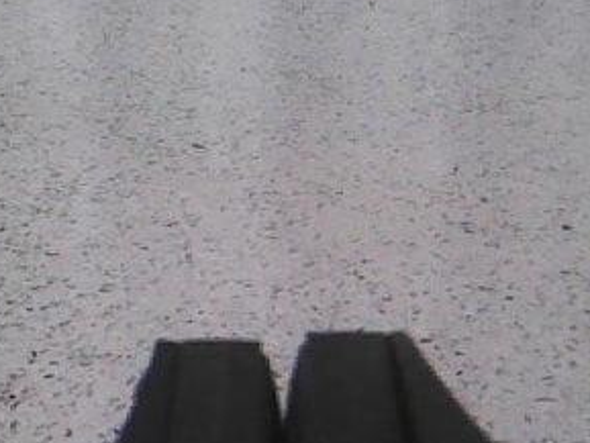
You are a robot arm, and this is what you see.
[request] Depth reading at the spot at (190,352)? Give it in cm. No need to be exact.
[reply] It's about 11 cm away.
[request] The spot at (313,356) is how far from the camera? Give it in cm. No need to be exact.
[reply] The depth is 11 cm.
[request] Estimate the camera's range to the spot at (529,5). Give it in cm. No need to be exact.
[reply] It's roughly 48 cm from the lens.
